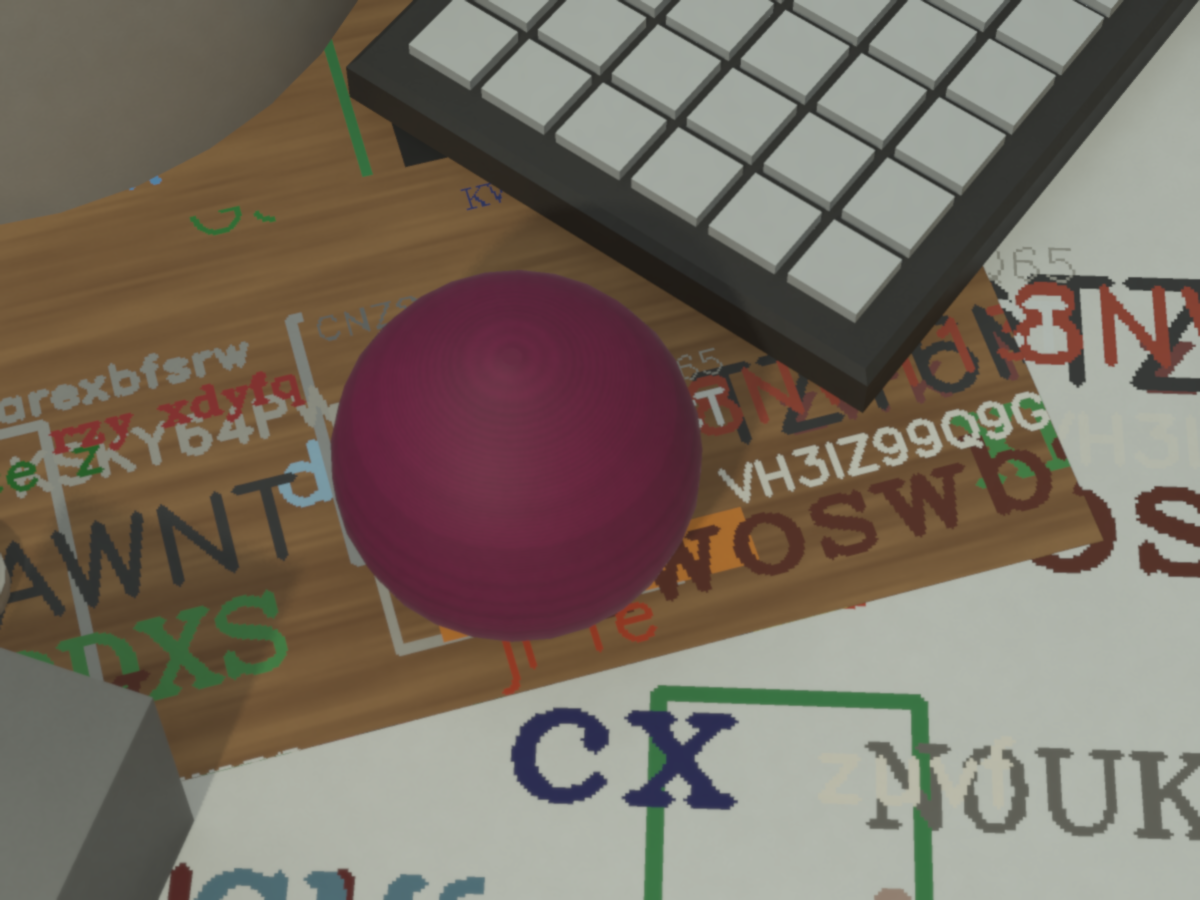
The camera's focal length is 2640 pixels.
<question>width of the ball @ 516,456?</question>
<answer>6.5 centimetres</answer>
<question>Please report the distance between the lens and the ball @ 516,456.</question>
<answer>44.2 centimetres</answer>
